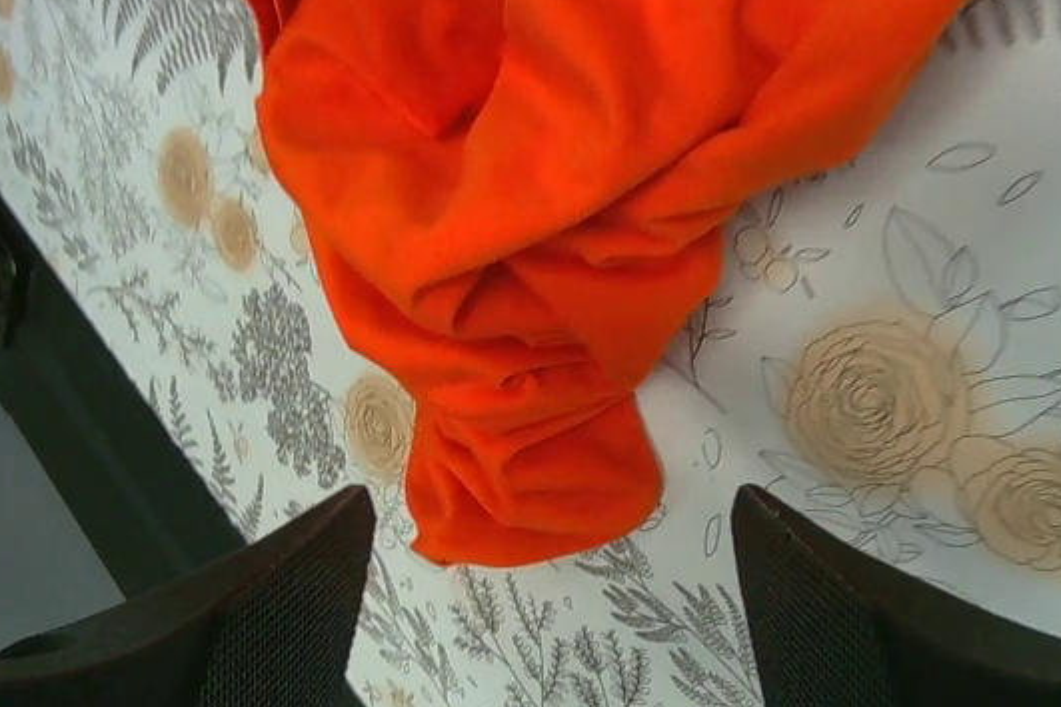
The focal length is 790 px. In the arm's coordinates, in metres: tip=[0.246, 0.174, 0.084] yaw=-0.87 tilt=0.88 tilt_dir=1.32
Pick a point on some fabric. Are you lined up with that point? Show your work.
Fabric: pixel (524, 112)
Where the gripper would land if lowered straight down: (716, 428)
Gap right in the image ≈ -0.023 m
Gap up in the image ≈ 0.076 m
Image right, in the arm's axes = (cos(yaw), sin(yaw)) = (cos(-0.87), sin(-0.87)) = (0.645, -0.764)
Image up, in the arm's axes = (-sin(yaw), cos(yaw)) = (0.764, 0.645)
Move = gap right × image right + gap up × image up = -0.023 × (0.645, -0.764) + 0.076 × (0.764, 0.645) = (0.043, 0.067) m
Target = tip + move = (0.246, 0.174) + (0.043, 0.067) = (0.289, 0.241) m
Length of the move = √(0.043² + 0.067²) = 0.080 m
Lined up (within 0.02 m)? 0.080 ≥ 0.02, so no
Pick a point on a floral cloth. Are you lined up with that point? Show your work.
Floral cloth: pixel (942, 350)
Where the gripper would land if lowered straight down: (716, 428)
Gap right in the image ≈ 0.054 m
Gap up in the image ≈ 0.025 m
Image right, in the arm's axes = (cos(yaw), sin(yaw)) = (cos(-0.87), sin(-0.87)) = (0.645, -0.764)
Image up, in the arm's axes = (-sin(yaw), cos(yaw)) = (0.764, 0.645)
Move = gap right × image right + gap up × image up = 0.054 × (0.645, -0.764) + 0.025 × (0.764, 0.645) = (0.054, -0.025) m
Target = tip + move = (0.246, 0.174) + (0.054, -0.025) = (0.300, 0.149) m
Length of the move = √(0.054² + (-0.025)²) = 0.060 m
Lined up (within 0.02 m)? 0.060 ≥ 0.02, so no
